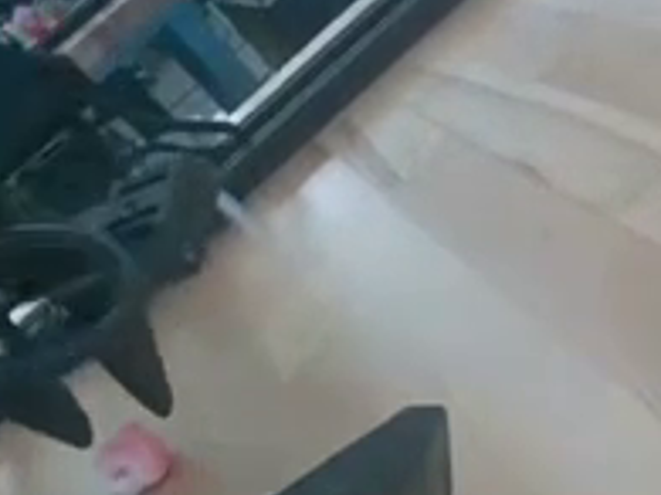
(1) What distance separates the spot at (x=394, y=32) from the spot at (x=533, y=144)? Measure in centimeters.
Solution: 25.7 cm.
(2) Now find how far the spot at (x=276, y=188) is from the spot at (x=611, y=364). Measure in centimeters.
Solution: 39.8 cm.
(3) If I drew a straight line from the spot at (x=327, y=89) to the spot at (x=557, y=394), how long would it be? Measure in centimeters.
Solution: 42.1 cm.
(4) What's the z-distance of the spot at (x=611, y=364) from the camera? Measure in centimeters.
Solution: 34.6 cm.
(5) How much larger is the depth of the spot at (x=394, y=32) than that of the spot at (x=533, y=144)? Measure in centimeters.
Solution: 23.4 cm.
(6) What's the range from the camera to the spot at (x=455, y=303)? Measure in centimeters.
Solution: 44.9 cm.
(7) What's the distance from my viewpoint to the spot at (x=557, y=394)? Measure in centimeters.
Solution: 35.5 cm.
